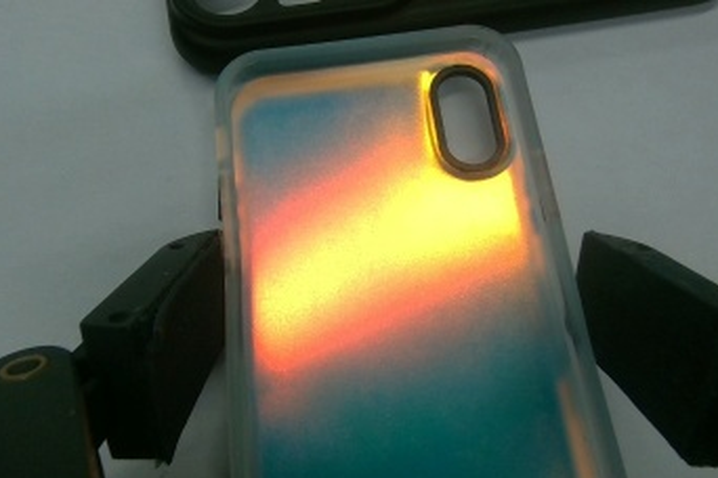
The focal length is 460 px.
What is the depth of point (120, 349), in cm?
6.1
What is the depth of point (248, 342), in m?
0.081
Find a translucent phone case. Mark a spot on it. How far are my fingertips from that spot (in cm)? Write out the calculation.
Where the fingertips would meet: pixel (394, 277), depth: about 11.2 cm
Translucent phone case: pixel (381, 284), depth: about 8.4 cm
Forward = object depth - fingertip depth = 8.4 - 11.2 = -2.8 cm
Right of the fingertips: about -0.5 cm
Down from the fingertips: about 0.0 cm
Straight-line distance = sqrt(forward^2 + right^2 + down^2) = sqrt((-2.8)^2 + (-0.5)^2 + 0.0^2) = 2.8 cm
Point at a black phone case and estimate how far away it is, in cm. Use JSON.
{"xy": [328, 22], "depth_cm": 9.8}
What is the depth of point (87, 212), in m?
0.107
